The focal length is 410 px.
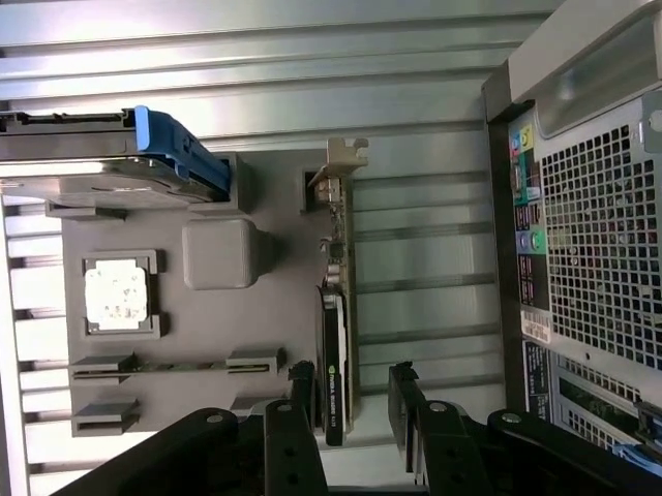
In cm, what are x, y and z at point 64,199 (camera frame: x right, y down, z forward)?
(-15.2, -3.0, 23.0)

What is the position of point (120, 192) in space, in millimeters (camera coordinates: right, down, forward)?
(-106, -31, 206)

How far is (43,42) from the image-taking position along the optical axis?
30.8cm

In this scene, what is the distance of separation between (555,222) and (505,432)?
0.186 meters

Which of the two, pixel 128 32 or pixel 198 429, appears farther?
pixel 128 32

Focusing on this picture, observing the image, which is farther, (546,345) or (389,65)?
(389,65)

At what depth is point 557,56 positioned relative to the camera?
0.206 m

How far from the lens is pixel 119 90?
30.9cm

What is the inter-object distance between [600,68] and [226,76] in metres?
0.243

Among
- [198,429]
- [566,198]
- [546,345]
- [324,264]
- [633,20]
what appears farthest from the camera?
[324,264]

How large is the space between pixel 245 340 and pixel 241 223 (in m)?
0.164

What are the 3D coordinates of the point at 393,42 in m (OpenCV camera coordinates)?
(0.048, -0.160, 0.307)

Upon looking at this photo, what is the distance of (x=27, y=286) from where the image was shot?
312mm

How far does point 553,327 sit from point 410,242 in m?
0.113

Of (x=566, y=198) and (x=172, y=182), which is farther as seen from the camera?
(x=566, y=198)

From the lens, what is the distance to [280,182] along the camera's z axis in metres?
0.304

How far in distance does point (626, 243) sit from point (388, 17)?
0.761 feet

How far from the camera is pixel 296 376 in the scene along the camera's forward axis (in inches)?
5.46

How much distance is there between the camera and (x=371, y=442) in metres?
0.315

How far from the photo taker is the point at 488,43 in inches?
12.09

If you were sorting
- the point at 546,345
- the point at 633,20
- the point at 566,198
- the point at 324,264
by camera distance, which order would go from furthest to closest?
the point at 324,264 > the point at 546,345 > the point at 566,198 > the point at 633,20

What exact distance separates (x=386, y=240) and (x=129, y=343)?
0.207 m

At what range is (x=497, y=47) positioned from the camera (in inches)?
12.09
